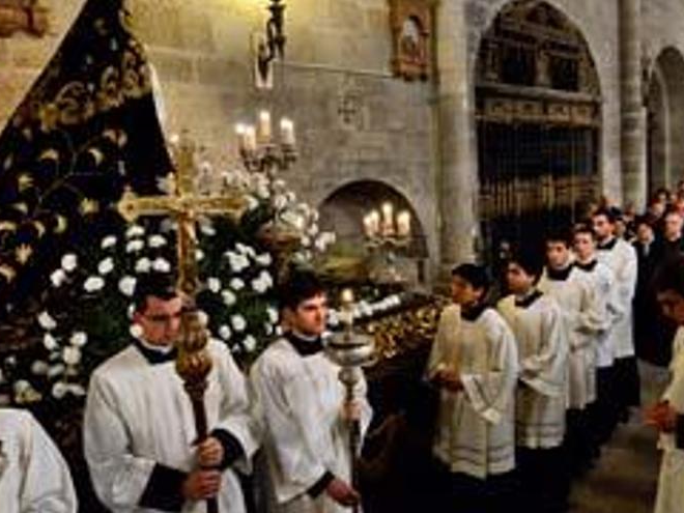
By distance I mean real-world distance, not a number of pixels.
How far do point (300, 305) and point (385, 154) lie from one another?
15.9ft

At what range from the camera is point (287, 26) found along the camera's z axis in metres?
7.13

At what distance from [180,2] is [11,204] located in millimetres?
2676

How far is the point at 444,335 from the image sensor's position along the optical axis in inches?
206

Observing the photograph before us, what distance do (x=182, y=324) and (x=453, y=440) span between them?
3.03m

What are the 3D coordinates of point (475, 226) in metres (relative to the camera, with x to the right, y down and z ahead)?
(1.57, -0.35, 9.54)

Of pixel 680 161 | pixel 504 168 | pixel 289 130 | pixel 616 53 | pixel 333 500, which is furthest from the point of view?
pixel 680 161

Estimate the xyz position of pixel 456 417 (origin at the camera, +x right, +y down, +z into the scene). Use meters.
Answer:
(0.72, 1.02, 5.12)

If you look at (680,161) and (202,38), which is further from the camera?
(680,161)

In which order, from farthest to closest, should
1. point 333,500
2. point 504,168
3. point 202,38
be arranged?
1. point 504,168
2. point 202,38
3. point 333,500

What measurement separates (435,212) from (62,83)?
5.34 m

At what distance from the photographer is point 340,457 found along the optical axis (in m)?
3.80

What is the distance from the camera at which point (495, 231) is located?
33.8 ft

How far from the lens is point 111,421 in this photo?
3.22 metres

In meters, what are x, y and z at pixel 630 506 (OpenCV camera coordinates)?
(1.93, 1.67, 5.40)

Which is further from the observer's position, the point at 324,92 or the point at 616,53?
the point at 616,53

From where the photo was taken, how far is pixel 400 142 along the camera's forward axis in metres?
8.54

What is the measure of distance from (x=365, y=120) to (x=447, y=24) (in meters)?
1.63

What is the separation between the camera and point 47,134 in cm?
432

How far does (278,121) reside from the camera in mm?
7051

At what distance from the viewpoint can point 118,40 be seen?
4354 millimetres

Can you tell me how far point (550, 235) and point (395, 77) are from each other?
13.8ft

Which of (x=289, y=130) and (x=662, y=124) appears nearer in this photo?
(x=289, y=130)
